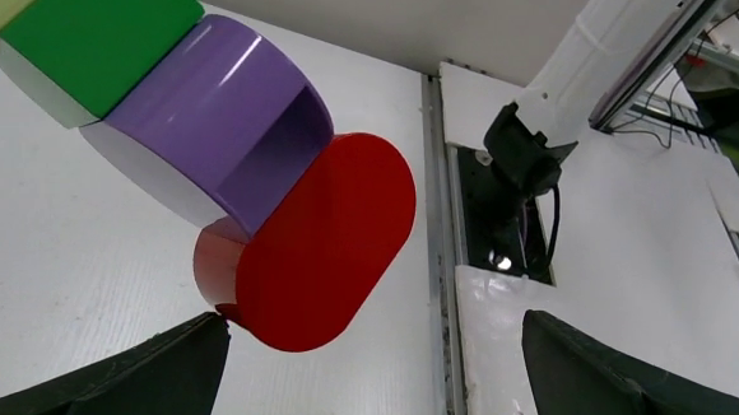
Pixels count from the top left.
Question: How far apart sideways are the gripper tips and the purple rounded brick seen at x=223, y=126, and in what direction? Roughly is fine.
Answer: 0.03 meters to the left

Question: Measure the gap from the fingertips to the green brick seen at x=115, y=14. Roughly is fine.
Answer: 0.10 meters

